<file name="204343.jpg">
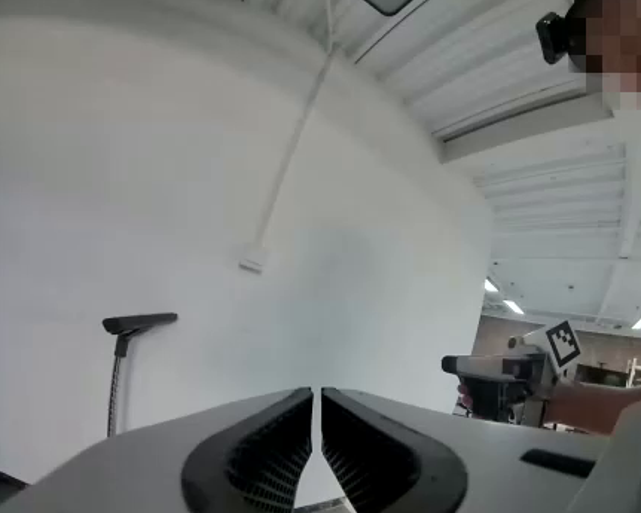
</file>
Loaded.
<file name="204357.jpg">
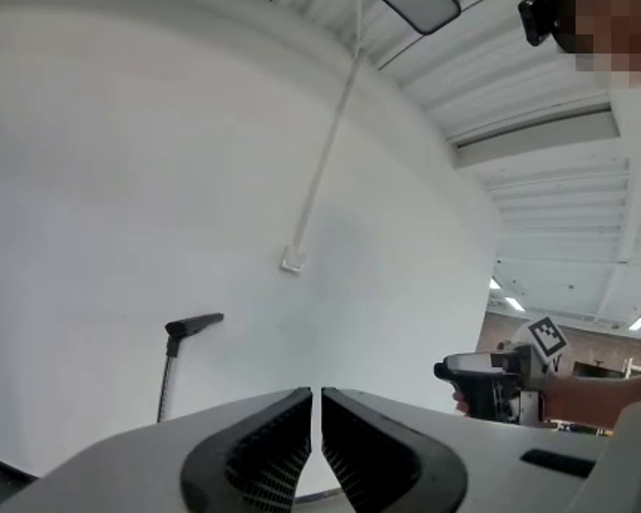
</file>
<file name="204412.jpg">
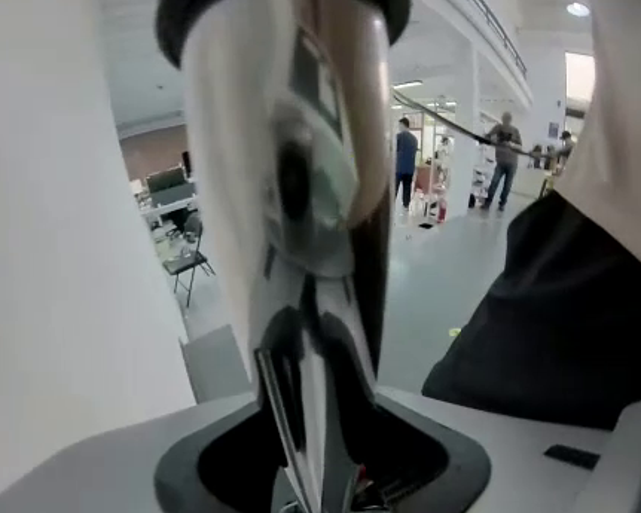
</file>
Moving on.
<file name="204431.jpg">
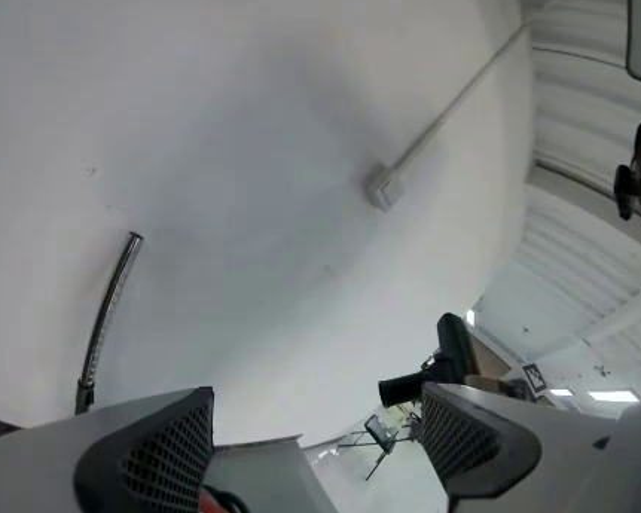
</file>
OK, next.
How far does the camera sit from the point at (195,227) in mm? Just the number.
406
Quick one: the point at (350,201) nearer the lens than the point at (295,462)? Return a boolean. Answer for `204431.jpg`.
true
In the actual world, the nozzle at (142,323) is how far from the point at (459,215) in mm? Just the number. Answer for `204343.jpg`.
1928
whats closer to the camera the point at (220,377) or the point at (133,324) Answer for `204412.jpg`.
point at (133,324)
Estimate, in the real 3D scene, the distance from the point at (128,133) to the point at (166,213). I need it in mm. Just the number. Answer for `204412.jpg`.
2355
